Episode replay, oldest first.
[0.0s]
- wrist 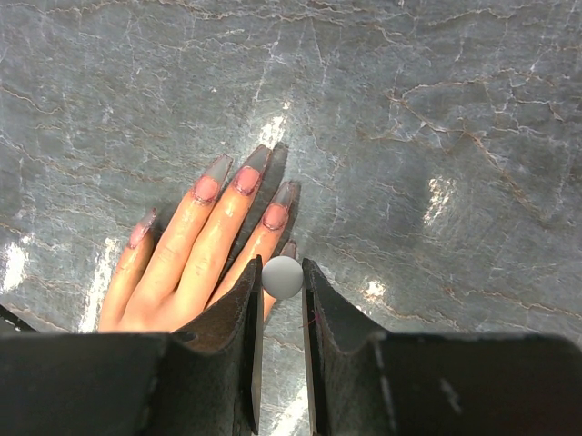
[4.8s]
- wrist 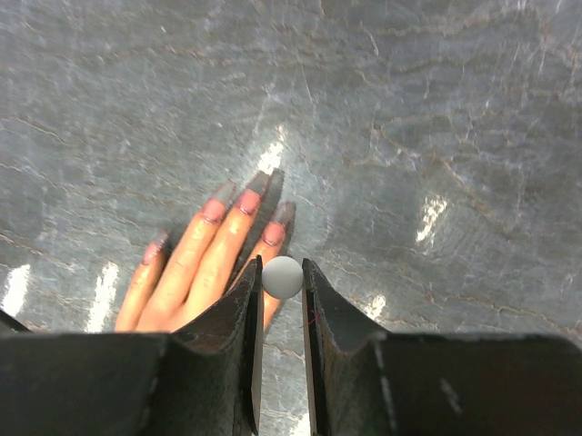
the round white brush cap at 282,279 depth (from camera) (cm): 14
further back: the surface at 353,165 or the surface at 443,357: surface at 353,165
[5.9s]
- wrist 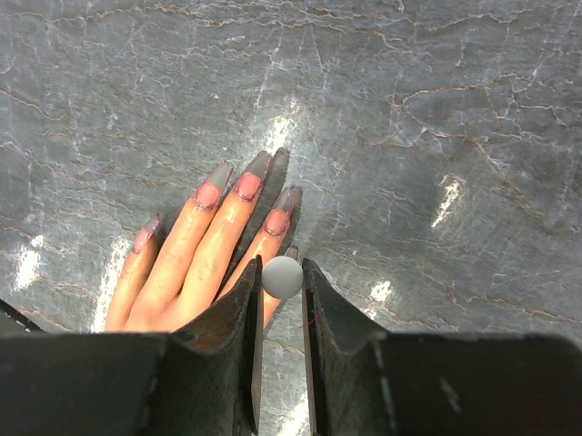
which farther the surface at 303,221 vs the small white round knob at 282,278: surface at 303,221
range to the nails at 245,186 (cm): 16
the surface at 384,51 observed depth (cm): 15
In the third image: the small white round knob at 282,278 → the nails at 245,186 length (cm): 5
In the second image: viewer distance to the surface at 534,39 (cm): 15
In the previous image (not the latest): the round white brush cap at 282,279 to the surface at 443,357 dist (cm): 11
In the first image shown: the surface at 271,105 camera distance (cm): 17
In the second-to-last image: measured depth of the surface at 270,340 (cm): 22
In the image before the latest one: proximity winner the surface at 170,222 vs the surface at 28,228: surface at 170,222
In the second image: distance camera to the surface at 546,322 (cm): 17
